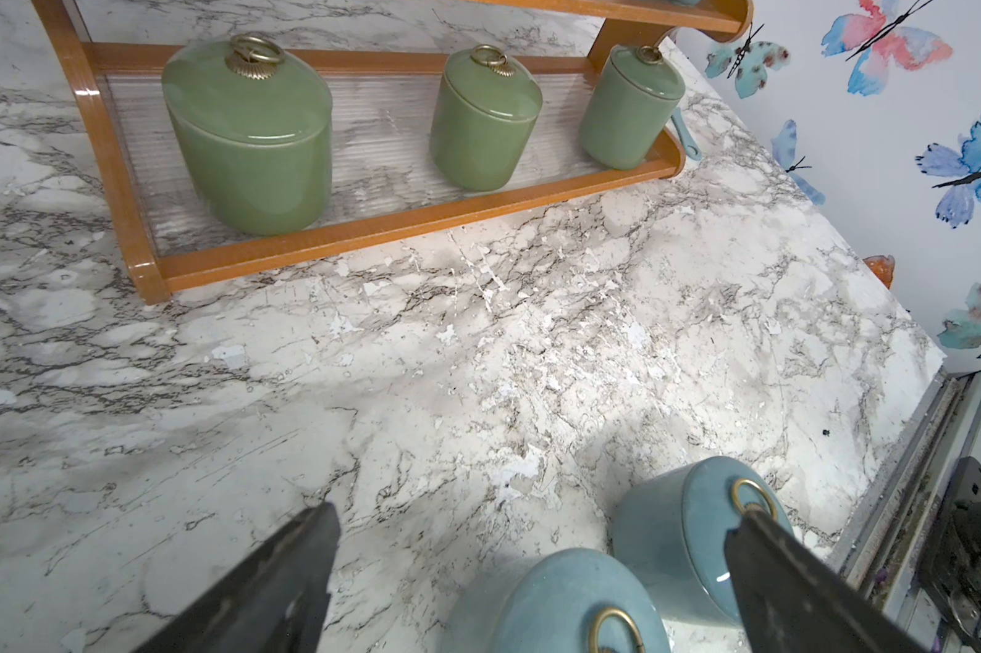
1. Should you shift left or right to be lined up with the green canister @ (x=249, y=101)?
Left.
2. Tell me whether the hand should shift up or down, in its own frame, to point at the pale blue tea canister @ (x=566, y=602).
Down.
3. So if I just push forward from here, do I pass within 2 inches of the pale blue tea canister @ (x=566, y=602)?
No.
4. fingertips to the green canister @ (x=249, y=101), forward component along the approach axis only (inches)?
Approx. 6.1 inches.
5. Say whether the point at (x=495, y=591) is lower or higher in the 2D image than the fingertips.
Lower.
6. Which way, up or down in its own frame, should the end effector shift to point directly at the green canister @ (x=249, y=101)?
Up.
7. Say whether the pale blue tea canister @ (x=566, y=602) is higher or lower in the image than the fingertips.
Lower.
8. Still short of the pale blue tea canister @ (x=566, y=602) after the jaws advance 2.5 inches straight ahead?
No.
